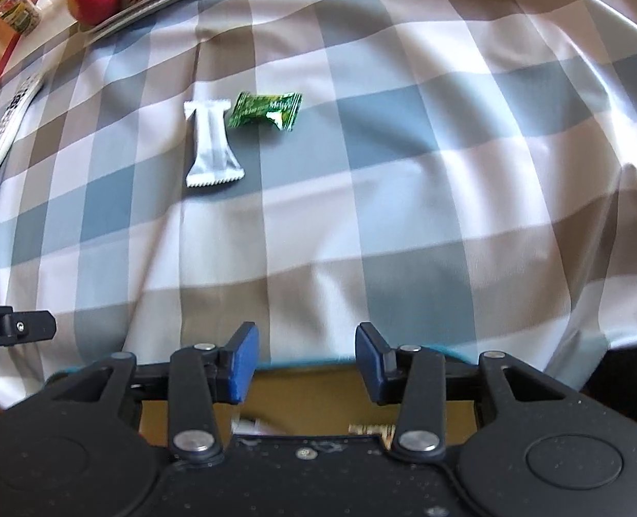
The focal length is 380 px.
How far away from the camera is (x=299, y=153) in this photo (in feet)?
0.876

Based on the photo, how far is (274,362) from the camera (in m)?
0.216

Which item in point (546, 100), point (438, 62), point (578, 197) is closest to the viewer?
point (578, 197)

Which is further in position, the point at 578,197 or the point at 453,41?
the point at 453,41

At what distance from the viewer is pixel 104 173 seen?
315mm

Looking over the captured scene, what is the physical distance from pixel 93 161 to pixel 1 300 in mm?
189

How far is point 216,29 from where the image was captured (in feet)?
1.074

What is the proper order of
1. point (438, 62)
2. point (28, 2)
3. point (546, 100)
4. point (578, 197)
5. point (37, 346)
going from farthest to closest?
point (28, 2) → point (37, 346) → point (438, 62) → point (546, 100) → point (578, 197)

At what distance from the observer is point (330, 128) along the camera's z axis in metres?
0.266

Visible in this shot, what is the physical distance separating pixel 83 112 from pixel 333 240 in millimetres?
339

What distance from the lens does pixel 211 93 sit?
30.6 cm

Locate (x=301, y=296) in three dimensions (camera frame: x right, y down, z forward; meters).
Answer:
(-0.011, 0.023, 0.233)

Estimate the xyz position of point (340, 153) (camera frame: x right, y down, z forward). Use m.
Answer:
(0.016, -0.073, 0.259)

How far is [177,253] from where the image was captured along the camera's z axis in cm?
25.6

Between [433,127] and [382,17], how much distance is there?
123 mm

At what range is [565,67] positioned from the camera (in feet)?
0.749

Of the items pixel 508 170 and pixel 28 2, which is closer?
pixel 508 170

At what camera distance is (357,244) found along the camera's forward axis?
0.775ft

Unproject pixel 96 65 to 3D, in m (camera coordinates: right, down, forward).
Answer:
(-0.275, -0.235, 0.372)

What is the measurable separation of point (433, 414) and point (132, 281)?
0.266 m

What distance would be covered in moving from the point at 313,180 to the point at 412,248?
0.082 m

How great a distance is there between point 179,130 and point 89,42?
10.05 inches

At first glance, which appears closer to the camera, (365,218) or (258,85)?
(365,218)
